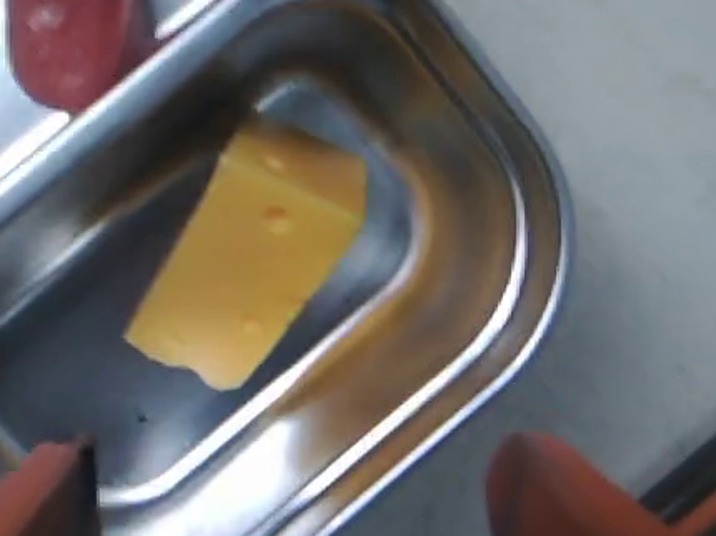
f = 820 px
Query: If I crop the image to keep only what lies left of the gripper, will the red sausage still be in the crop?
[A] no
[B] yes
Result: [B] yes
Query: An instruction says 'move ___ from the yellow cheese to reach the red sausage' in the camera's view. Which word would make it wrong, left or right?
[A] left
[B] right
Result: [B] right
Query: Rotate this image 180 degrees: would the yellow cheese then appear lower than the red sausage?
[A] yes
[B] no
Result: [B] no
